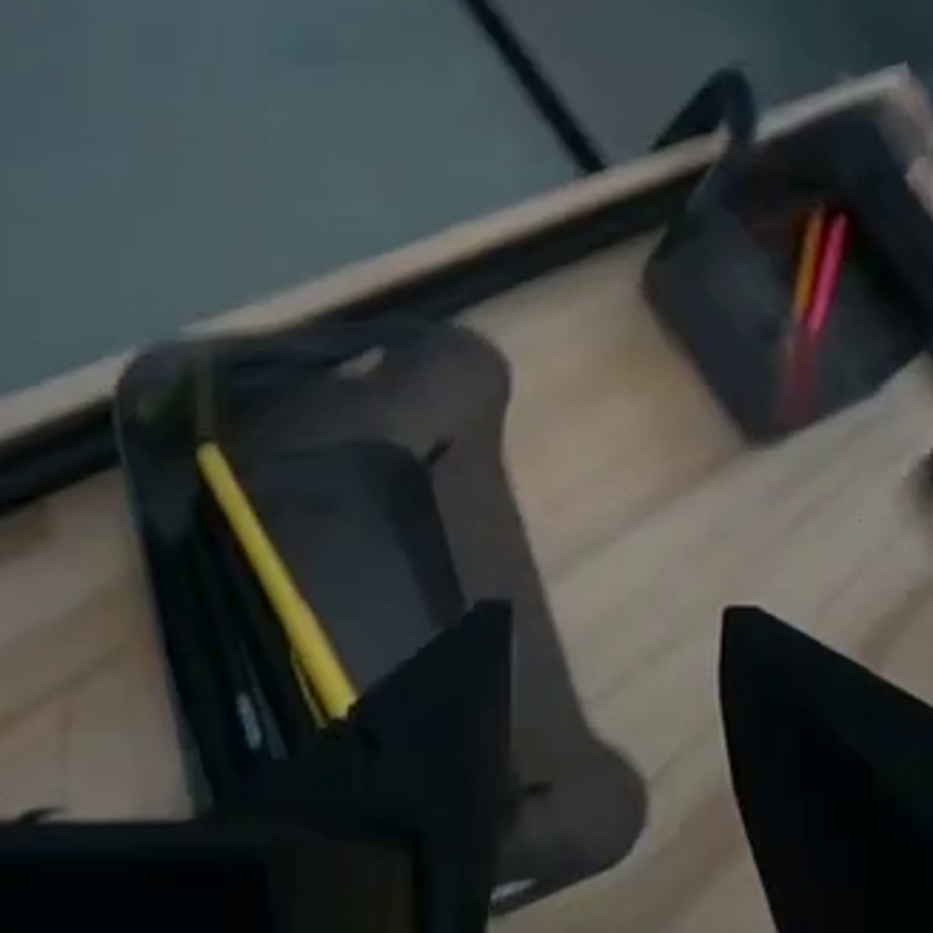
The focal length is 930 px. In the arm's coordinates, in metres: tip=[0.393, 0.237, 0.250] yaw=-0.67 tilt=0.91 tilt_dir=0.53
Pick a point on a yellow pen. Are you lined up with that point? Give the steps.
Yellow pen: pixel (278, 586)
Where the gripper would land, going straight down: (262, 866)
Offset right in the picture ≈ -0.012 m
Offset up in the picture ≈ 0.091 m
Picture right, in the arm's axes = (cos(yaw), sin(yaw)) = (cos(-0.67), sin(-0.67)) = (0.784, -0.621)
Picture up, in the arm's axes = (-sin(yaw), cos(yaw)) = (0.621, 0.784)
Move = offset right * picture right + offset up * picture up = -0.012 * (0.784, -0.621) + 0.091 * (0.621, 0.784) = (0.047, 0.079) m
Goal = tip + move = (0.393, 0.237) + (0.047, 0.079) = (0.440, 0.316) m
Distance to move = sqrt(0.047^2 + 0.079^2) = 0.092 m
Lined up (within 0.02 m)? 0.092 >= 0.02, so no
